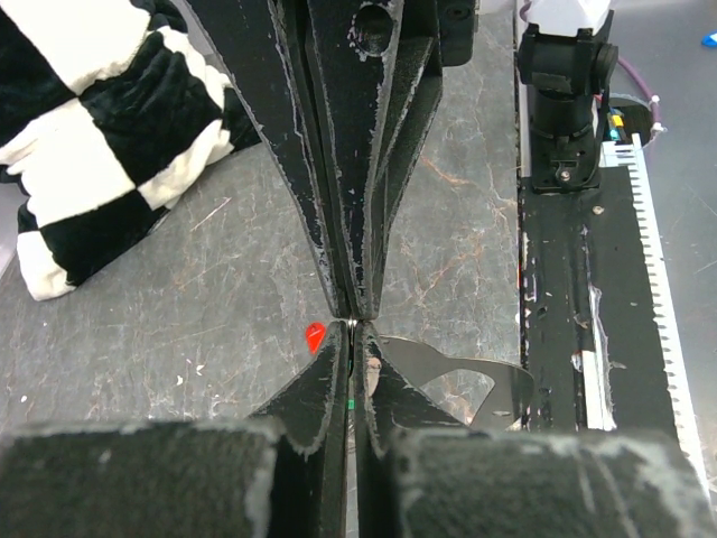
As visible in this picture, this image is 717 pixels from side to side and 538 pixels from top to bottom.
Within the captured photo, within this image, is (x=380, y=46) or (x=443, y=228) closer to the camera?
(x=380, y=46)

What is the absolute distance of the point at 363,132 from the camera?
0.11 meters

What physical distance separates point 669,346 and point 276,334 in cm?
37.3

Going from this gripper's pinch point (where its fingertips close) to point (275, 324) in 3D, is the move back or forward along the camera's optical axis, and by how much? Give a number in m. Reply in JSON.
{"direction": "forward", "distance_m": 0.380}

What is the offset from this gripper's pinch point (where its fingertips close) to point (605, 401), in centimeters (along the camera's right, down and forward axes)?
(21.0, 9.3, 25.6)

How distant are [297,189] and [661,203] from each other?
0.50m

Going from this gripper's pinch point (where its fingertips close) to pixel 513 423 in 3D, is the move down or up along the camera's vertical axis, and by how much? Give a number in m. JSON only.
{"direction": "down", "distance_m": 0.113}

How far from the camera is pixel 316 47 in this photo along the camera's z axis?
0.10 metres

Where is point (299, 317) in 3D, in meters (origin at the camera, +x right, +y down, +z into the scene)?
(-0.064, 0.053, 0.525)

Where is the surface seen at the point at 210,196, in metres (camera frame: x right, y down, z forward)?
(-0.204, -0.099, 0.664)

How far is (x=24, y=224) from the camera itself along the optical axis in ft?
2.02

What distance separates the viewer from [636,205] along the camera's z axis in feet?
1.63

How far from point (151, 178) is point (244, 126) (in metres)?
0.15

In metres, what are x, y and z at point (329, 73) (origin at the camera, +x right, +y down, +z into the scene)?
(-0.006, -0.040, 0.098)

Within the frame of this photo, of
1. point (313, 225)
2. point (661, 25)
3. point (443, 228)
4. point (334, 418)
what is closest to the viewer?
point (334, 418)

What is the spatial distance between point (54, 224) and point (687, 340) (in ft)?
2.22

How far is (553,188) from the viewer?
0.53m

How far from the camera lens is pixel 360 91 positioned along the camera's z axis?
100mm

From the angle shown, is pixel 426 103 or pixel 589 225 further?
pixel 589 225

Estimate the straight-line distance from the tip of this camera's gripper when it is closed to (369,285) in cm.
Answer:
2.2

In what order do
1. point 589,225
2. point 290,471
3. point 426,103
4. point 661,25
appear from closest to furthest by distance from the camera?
point 290,471, point 426,103, point 589,225, point 661,25

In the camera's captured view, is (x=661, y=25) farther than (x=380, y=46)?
Yes

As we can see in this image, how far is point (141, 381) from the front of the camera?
530mm

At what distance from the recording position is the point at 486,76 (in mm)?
659

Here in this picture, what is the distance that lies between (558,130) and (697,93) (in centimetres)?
17.3

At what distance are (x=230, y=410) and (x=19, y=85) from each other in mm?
434

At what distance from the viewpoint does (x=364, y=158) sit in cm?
10.9
